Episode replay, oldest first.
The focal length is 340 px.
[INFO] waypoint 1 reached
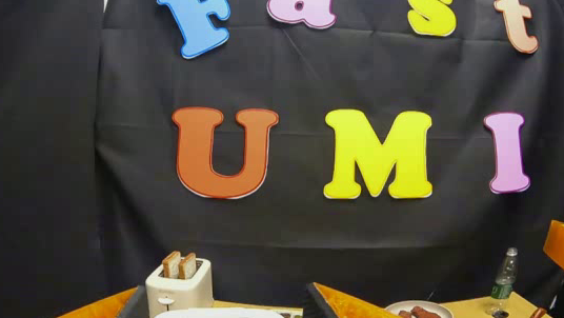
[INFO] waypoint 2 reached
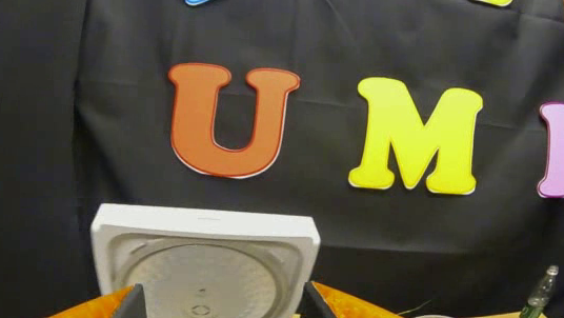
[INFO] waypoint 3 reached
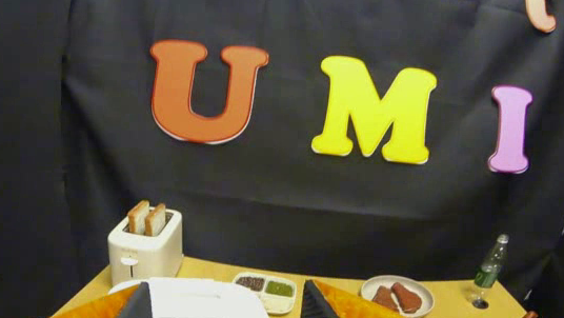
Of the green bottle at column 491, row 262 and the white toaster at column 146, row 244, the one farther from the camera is the green bottle.
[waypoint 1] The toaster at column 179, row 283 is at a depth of 61.3 cm.
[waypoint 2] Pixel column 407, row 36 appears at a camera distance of 72.8 cm.
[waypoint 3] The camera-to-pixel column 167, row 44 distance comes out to 77.6 cm.
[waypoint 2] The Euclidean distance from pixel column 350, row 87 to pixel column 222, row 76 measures 30.1 cm.
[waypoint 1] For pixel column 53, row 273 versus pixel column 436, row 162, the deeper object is pixel column 436, row 162.
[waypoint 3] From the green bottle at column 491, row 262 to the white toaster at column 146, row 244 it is 77.2 cm.
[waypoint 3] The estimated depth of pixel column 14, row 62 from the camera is 55.9 cm.
